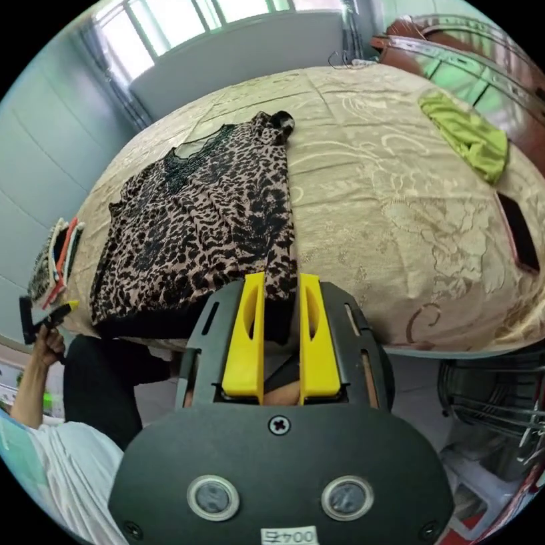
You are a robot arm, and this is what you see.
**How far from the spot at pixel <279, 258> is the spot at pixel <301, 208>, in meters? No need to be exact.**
About 0.12 m.

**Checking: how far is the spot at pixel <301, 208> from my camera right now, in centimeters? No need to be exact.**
I'd say 33 cm.

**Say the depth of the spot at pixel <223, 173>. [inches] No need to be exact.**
18 in from the camera.

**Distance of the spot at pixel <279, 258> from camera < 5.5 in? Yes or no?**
no

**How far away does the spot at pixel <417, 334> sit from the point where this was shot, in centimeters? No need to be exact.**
About 24 cm.

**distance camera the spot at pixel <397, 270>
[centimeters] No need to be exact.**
Close to 24 cm.

